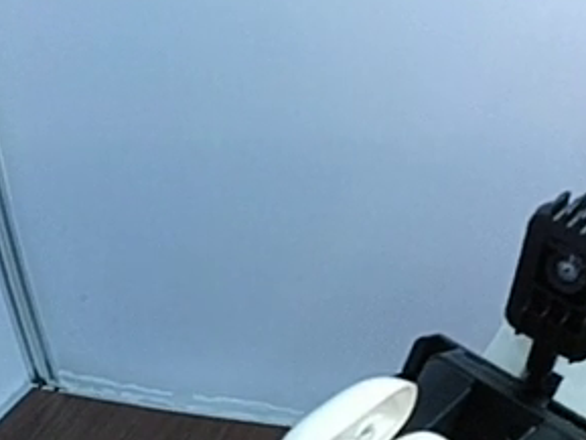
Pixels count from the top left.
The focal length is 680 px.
Q: the depth at the point at (82, 100)? Answer in cm.
A: 75.4 centimetres
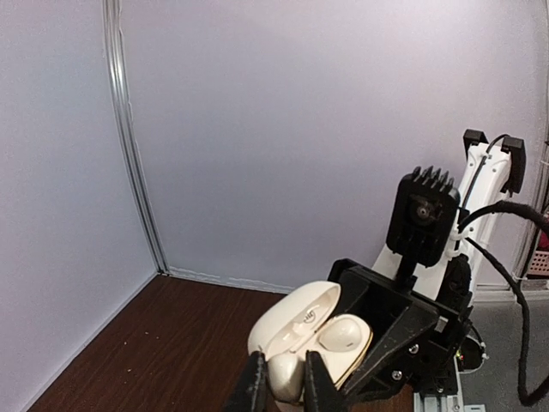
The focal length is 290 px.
Q: the depth at the point at (454, 269)? Answer in cm.
A: 25.9 centimetres
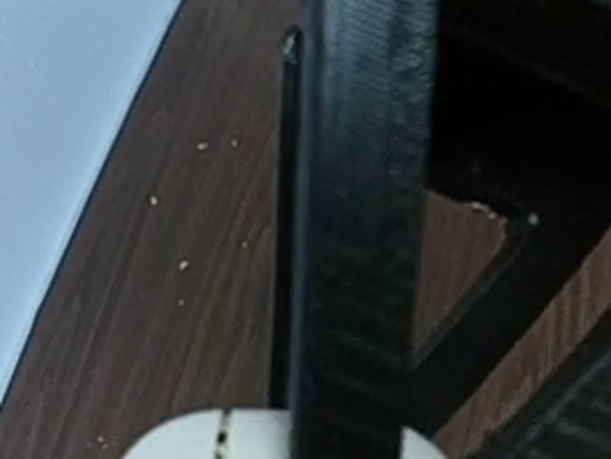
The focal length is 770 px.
Q: the depth at the point at (396, 446)? Answer in cm.
A: 6.9 centimetres
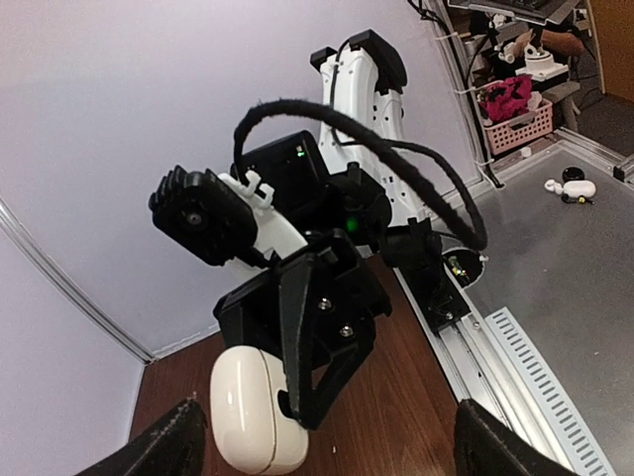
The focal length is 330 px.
Q: the depth at the point at (103, 207)? Answer in cm.
A: 60.7 centimetres
